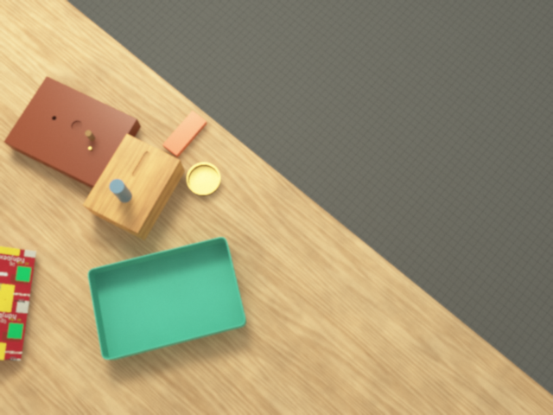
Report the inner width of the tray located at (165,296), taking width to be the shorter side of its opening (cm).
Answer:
13.1 centimetres
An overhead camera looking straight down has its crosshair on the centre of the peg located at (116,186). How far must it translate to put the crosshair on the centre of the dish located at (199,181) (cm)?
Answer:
11.8 centimetres
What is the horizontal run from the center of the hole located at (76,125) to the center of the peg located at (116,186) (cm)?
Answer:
15.0 centimetres
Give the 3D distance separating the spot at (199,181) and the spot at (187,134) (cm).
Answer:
8.0 centimetres
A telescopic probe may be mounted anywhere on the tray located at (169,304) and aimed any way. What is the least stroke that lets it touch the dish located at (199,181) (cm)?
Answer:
7.7 centimetres
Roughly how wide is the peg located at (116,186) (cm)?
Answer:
2.1 centimetres
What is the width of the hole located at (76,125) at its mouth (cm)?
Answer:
1.7 centimetres
